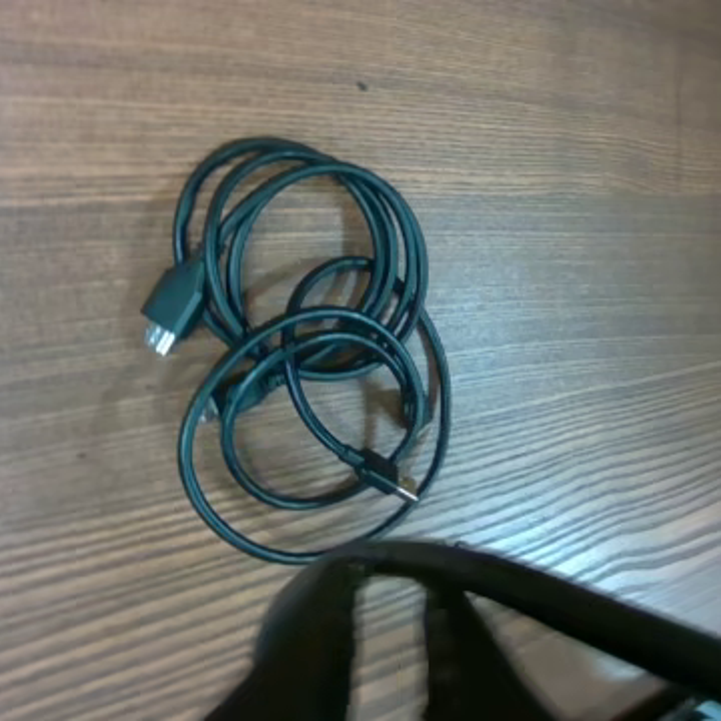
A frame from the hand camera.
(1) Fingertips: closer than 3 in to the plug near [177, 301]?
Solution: No
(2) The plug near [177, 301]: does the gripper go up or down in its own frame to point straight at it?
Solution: Down
